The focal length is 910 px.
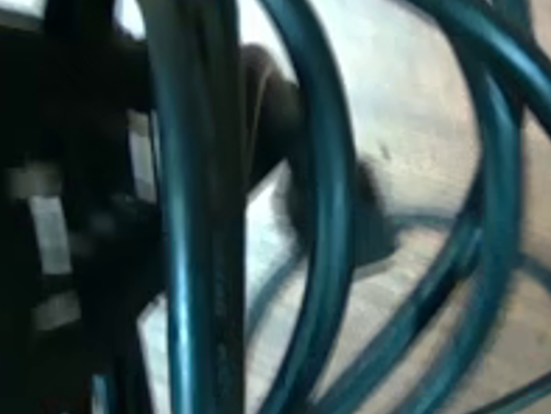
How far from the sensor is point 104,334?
142mm

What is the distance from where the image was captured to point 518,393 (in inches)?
12.36

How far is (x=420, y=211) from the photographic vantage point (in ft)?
1.111

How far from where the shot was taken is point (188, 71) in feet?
0.297

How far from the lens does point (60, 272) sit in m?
0.132
